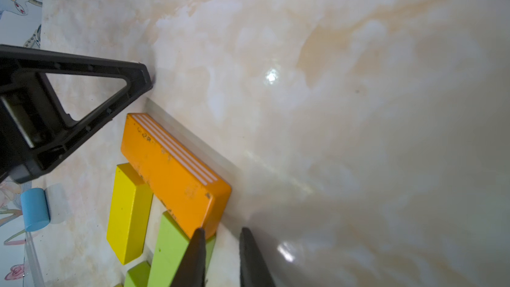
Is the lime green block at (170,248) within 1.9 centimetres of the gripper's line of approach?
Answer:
No.
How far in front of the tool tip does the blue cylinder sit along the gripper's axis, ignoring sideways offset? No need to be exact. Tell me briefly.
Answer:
That'd be 18 centimetres.
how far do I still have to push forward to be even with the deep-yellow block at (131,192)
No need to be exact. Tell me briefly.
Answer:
4 centimetres more.
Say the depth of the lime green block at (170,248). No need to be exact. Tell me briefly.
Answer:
The lime green block at (170,248) sits about 11 centimetres away.
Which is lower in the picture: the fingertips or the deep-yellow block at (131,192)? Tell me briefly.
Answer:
The fingertips are lower in the picture.
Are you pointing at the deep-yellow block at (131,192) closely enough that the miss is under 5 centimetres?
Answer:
No.
